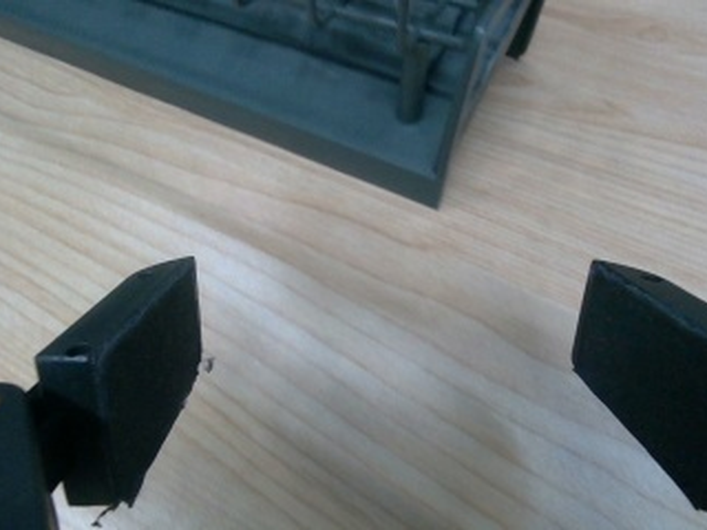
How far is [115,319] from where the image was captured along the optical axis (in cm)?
6.9

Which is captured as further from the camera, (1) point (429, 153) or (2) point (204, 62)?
(2) point (204, 62)

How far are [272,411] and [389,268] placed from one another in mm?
53

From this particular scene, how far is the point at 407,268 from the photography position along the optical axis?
0.14 meters

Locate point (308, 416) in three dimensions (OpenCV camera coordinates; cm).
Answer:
(-1.2, 3.8, 12.1)

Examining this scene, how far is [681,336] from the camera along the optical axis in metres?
0.07

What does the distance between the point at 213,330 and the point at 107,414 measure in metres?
0.07

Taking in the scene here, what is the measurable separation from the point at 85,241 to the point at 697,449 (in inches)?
6.34

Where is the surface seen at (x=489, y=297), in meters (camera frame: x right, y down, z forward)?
(0.039, 0.009, 0.140)

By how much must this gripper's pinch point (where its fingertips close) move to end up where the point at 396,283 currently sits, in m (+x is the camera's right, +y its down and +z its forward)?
(0.007, -0.001, 0.030)

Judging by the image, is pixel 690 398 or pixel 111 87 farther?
pixel 111 87

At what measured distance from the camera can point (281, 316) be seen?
13.6 cm

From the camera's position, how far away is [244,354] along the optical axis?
13.0 cm

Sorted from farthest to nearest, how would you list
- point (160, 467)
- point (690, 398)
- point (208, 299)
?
point (208, 299)
point (160, 467)
point (690, 398)

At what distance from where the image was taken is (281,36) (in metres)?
0.17

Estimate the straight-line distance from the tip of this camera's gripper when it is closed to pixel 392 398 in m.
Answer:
0.03

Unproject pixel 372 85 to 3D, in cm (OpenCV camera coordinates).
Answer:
(0.6, -6.0, 16.0)

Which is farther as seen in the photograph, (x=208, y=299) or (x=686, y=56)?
(x=686, y=56)

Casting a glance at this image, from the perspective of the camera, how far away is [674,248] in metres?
0.15

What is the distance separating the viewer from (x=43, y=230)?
0.15m

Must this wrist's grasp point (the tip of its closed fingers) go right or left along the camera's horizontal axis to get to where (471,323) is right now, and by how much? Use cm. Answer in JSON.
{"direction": "right", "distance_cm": 2.7}

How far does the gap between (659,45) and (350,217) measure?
162mm

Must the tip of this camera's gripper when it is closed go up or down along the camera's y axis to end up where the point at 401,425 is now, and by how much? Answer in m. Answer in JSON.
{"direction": "down", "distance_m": 0.034}

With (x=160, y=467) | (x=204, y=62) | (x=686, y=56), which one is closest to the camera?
(x=160, y=467)

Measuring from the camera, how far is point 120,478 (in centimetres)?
6.6

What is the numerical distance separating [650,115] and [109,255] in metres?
0.20
